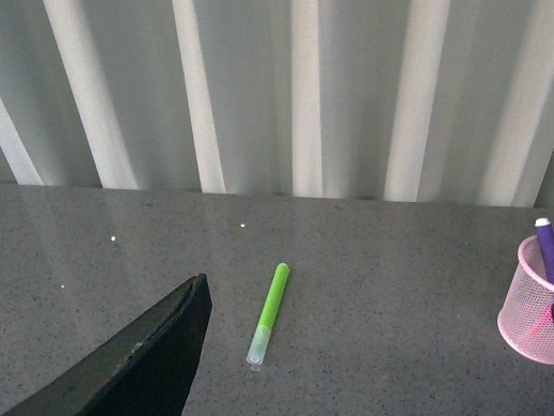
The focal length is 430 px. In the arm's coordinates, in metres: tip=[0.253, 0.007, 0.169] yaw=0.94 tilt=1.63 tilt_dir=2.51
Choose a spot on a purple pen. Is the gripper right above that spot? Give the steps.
Purple pen: pixel (549, 252)
Spot straight below the gripper: below the picture
Offset right in the picture ≈ 0.180 m
Offset up in the picture ≈ 0.230 m
Picture right, in the arm's axes = (cos(yaw), sin(yaw)) = (cos(0.94), sin(0.94)) = (0.590, 0.808)
Picture up, in the arm's axes = (-sin(yaw), cos(yaw)) = (-0.808, 0.590)
Move = offset right × picture right + offset up × picture up = 0.180 × (0.590, 0.808) + 0.230 × (-0.808, 0.590) = (-0.080, 0.281) m
Target = tip + move = (0.253, 0.007) + (-0.080, 0.281) = (0.173, 0.288) m
Length of the move = √((-0.080)² + 0.281²) = 0.292 m
Lined up (within 0.02 m)? 0.292 ≥ 0.02, so no
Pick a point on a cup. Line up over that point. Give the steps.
Cup: pixel (537, 313)
Spot straight below the gripper: below the picture
Offset right in the picture ≈ 0.182 m
Offset up in the picture ≈ 0.224 m
Picture right, in the arm's axes = (cos(yaw), sin(yaw)) = (cos(0.94), sin(0.94)) = (0.590, 0.808)
Picture up, in the arm's axes = (-sin(yaw), cos(yaw)) = (-0.808, 0.590)
Move = offset right × picture right + offset up × picture up = 0.182 × (0.590, 0.808) + 0.224 × (-0.808, 0.590) = (-0.074, 0.279) m
Target = tip + move = (0.253, 0.007) + (-0.074, 0.279) = (0.179, 0.286) m
Length of the move = √((-0.074)² + 0.279²) = 0.289 m
Lined up before moving (within 0.02 m)? 0.289 ≥ 0.02, so no
